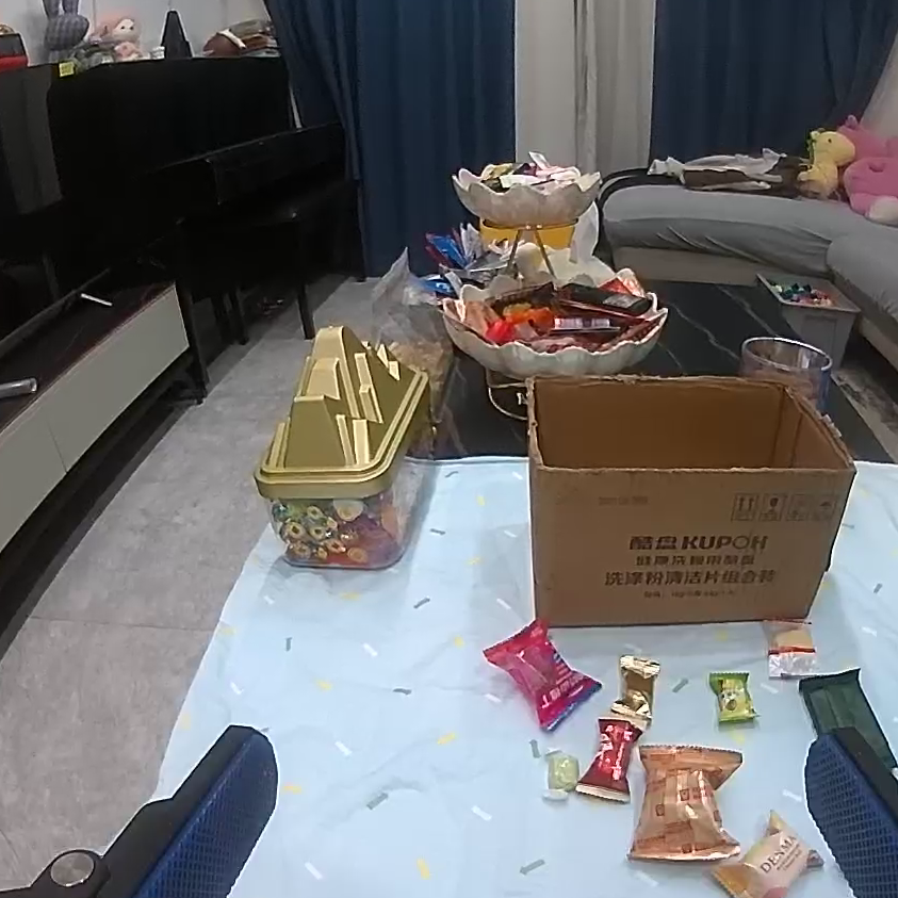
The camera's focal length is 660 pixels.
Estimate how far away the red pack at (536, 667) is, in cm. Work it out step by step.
Real size ≈ 7.0 cm
Opposite edges: (510, 636), (573, 710)
Apparent size = sqrt((573 - 510)^2 + (710 - 636)^2) = 97 px
Distance = focal length * real size / apparent size = 660 * 7.0 / 97 = 47.6 cm
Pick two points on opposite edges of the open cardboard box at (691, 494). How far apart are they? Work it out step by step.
Real size ≈ 21.0 cm
Opposite edges: (689, 377), (695, 625)
Apparent size = sqrt((695 - 689)^2 + (625 - 377)^2) = 248 px
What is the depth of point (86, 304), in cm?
143.6
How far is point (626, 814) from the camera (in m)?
0.392
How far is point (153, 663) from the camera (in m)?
1.012
